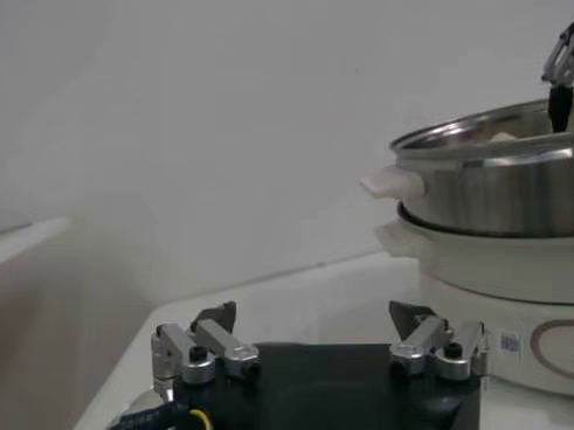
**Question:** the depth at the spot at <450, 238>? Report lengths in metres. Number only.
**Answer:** 0.314

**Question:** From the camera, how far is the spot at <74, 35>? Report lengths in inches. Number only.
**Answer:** 24.1

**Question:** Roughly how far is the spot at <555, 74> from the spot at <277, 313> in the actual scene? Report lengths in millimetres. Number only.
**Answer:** 458

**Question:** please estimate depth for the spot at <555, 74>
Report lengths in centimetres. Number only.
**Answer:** 39.9

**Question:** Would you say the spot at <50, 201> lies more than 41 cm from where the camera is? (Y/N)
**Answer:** Y

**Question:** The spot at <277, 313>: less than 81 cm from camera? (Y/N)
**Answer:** Y

